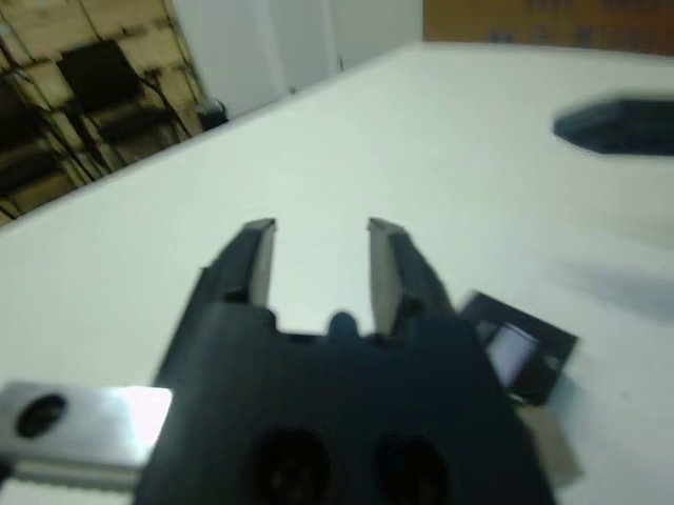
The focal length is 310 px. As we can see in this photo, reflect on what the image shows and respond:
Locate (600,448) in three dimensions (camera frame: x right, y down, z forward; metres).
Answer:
(0.129, 0.089, 0.137)

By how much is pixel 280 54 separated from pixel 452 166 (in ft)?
8.204

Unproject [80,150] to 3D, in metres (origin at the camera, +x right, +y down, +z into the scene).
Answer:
(-1.535, -0.666, 1.991)

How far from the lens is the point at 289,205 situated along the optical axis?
33.9cm

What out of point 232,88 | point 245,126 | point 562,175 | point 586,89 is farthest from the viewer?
point 232,88

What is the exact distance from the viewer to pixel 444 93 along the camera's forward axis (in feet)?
1.644

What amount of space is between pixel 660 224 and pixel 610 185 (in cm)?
5.6

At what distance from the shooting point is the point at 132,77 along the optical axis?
78.51 inches

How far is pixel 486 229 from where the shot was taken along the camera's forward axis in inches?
10.07

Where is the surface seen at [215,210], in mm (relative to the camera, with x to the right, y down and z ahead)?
(-119, -50, 360)

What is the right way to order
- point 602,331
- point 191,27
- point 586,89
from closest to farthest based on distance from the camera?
1. point 602,331
2. point 586,89
3. point 191,27

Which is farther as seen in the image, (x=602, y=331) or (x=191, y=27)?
(x=191, y=27)

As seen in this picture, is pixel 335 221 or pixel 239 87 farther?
pixel 239 87

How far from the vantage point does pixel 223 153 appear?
19.17 inches

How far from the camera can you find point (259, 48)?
2266 mm

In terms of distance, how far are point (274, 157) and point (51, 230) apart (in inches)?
12.18

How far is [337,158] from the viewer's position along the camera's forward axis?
0.401 m

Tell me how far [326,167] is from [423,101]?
228mm

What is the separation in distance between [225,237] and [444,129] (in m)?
0.310

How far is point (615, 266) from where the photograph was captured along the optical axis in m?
0.206

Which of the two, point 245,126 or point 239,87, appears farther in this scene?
point 239,87

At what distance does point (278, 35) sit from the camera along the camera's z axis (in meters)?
2.273

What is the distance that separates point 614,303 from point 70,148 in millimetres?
2580
